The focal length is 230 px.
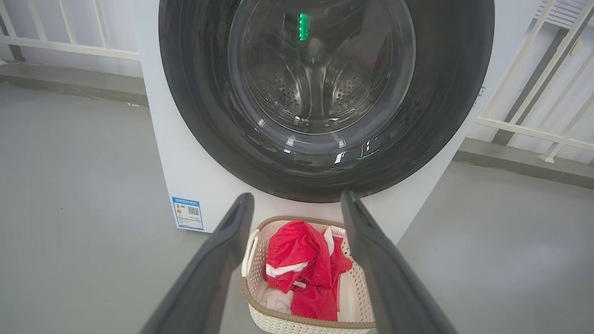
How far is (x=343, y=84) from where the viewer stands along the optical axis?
1.322ft

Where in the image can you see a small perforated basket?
[255,288]

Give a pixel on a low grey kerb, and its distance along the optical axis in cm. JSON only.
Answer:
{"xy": [70, 86], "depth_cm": 117.3}

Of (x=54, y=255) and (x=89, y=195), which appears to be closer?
(x=54, y=255)

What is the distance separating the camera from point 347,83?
15.77 inches

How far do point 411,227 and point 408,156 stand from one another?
0.482 meters

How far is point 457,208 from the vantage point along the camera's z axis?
0.898 metres

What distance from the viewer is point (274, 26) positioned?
14.32 inches

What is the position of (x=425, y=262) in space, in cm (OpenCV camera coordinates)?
(38.1, 30.1, 65.9)

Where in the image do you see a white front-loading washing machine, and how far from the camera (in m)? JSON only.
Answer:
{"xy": [185, 185], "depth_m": 0.534}

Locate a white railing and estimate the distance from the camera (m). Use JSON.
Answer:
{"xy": [70, 46], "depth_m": 1.157}

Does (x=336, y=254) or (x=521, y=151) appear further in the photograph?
(x=521, y=151)

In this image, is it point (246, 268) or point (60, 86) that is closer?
point (246, 268)

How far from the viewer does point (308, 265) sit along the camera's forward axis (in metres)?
0.457

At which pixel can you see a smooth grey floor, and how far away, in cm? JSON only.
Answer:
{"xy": [70, 209], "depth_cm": 65.3}

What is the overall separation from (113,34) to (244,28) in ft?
4.020

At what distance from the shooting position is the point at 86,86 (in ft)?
3.813

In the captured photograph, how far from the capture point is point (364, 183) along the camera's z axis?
16.89 inches

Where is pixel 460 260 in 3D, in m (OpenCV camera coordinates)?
(0.504, 0.308, 0.681)

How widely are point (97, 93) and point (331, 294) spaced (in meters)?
1.500

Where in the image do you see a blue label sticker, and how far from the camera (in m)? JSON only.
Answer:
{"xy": [188, 214], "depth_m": 0.591}

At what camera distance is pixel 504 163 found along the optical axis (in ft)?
3.975

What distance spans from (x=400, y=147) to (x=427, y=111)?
0.072 metres
